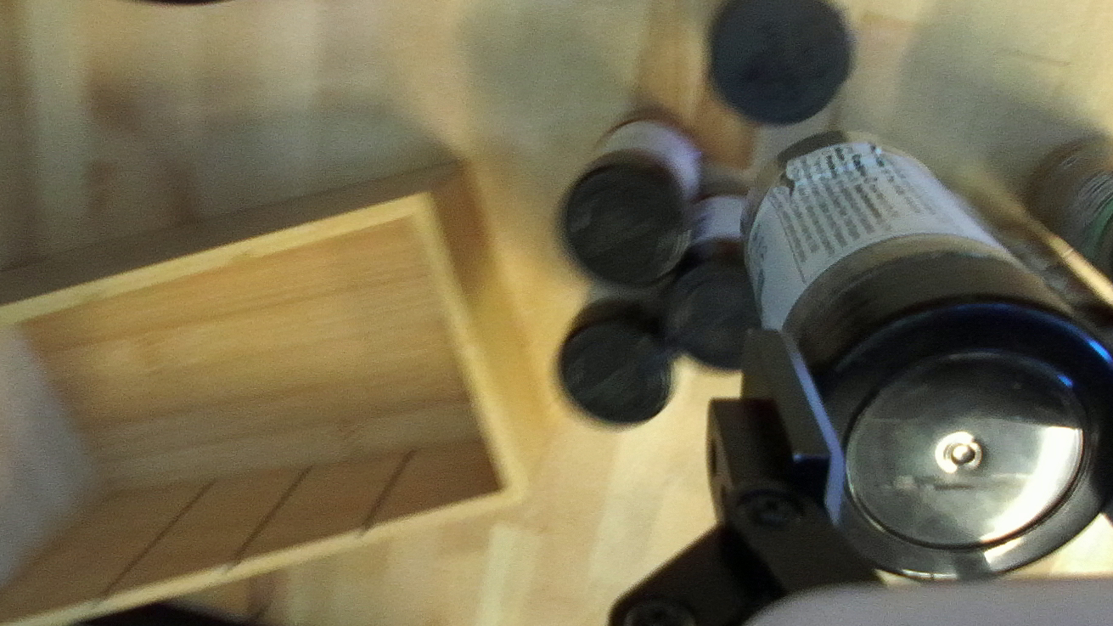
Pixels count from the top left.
How far into the scene is the white label at (862, 199), counting from the camera in centimeters?

approx. 20.2 cm

What's the minimum gripper opening that fits around the dark grey lid at (614, 354) in centimeters?

approx. 4.1 cm

the depth at the wooden box in centimeters?

approx. 47.7 cm

